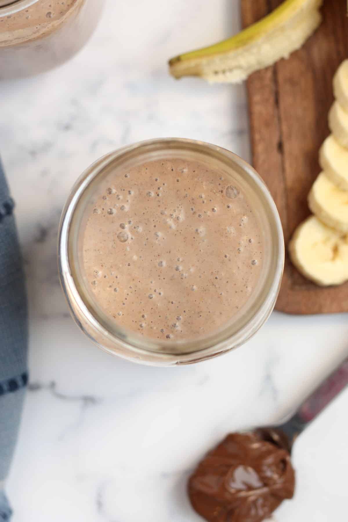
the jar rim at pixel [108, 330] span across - 3.4 inches.
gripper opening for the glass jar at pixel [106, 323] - 3.3 inches.
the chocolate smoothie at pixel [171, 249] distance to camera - 12.3 inches.
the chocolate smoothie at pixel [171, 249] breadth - 2.8 inches.
